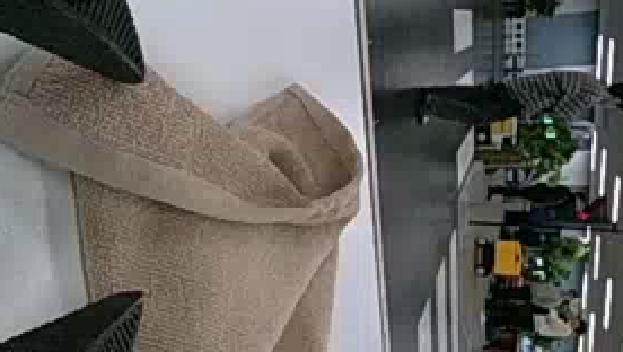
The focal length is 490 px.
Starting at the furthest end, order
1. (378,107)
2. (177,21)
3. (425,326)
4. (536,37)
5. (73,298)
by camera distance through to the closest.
(536,37) > (425,326) > (378,107) > (177,21) > (73,298)

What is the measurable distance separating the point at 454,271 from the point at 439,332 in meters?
1.11

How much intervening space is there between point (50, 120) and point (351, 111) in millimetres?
346

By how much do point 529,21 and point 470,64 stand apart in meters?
4.44

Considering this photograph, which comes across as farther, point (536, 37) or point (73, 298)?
point (536, 37)

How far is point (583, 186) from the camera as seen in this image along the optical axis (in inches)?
394.95

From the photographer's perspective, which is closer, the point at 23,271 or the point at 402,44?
the point at 23,271

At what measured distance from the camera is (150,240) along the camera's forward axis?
216mm

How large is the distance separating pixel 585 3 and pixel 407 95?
855.4 centimetres

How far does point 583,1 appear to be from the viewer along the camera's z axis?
10209 mm

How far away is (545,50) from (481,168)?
14.039 ft

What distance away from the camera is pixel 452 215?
611.2 centimetres

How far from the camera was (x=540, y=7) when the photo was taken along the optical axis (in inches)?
417.33

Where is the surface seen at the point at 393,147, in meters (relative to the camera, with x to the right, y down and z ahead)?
(0.615, -0.208, 3.629)

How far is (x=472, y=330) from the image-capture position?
738.9 cm

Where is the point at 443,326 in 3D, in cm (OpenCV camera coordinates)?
(153.6, 174.8, 557.8)

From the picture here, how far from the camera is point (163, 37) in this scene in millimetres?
250

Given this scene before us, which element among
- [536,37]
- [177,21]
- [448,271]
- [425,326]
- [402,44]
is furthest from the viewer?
[536,37]

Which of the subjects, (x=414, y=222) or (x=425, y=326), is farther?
(x=425, y=326)

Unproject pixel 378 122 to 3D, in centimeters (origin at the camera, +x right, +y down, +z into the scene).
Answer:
(44.4, -35.0, 324.7)

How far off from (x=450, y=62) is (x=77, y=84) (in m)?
6.11

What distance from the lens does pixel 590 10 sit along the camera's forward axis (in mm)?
10160

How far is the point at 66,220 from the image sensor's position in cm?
20.0
